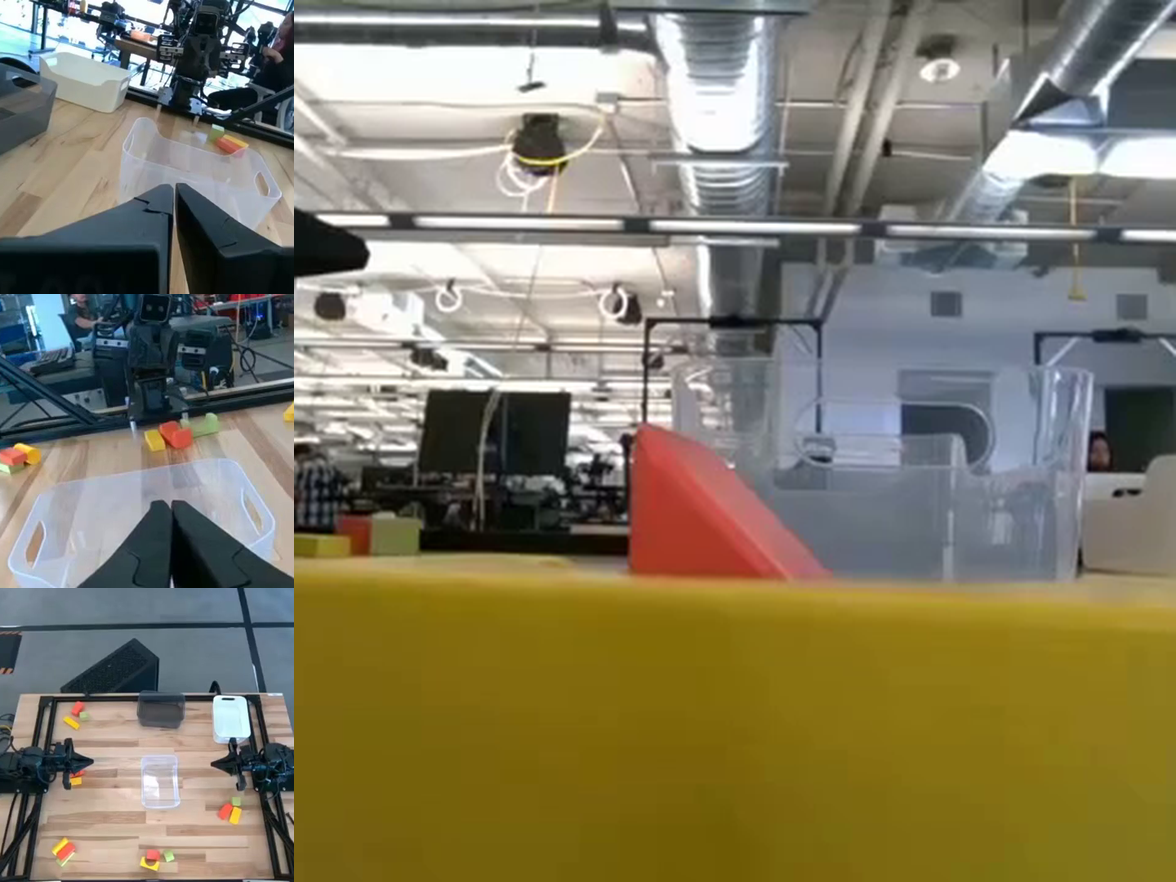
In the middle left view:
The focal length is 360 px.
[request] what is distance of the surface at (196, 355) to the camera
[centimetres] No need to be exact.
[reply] Its depth is about 58 centimetres.
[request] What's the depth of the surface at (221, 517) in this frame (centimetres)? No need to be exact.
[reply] It's roughly 38 centimetres from the lens.
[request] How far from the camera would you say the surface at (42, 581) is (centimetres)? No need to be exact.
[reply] It's 24 centimetres away.
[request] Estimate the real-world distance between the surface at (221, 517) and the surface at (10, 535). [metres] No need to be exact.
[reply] 0.26 metres
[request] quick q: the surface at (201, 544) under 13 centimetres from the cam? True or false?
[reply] True
